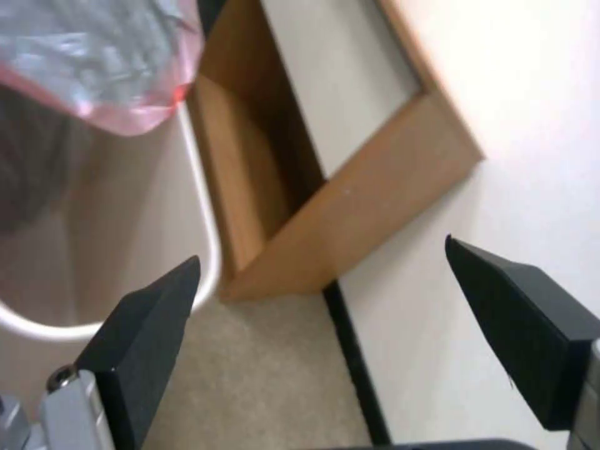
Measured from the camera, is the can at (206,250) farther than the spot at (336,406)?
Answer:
No.
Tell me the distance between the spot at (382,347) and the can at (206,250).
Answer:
Somewhere around 589 mm.
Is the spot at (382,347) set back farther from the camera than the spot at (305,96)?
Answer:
Yes.
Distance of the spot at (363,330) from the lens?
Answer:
The camera is 759 mm from the spot at (363,330).
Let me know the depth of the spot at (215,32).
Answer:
Somewhere near 629 mm.
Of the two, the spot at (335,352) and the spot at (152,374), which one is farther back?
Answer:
I'd go with the spot at (335,352).
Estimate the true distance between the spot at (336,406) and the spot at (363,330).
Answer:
It's about 151 mm.
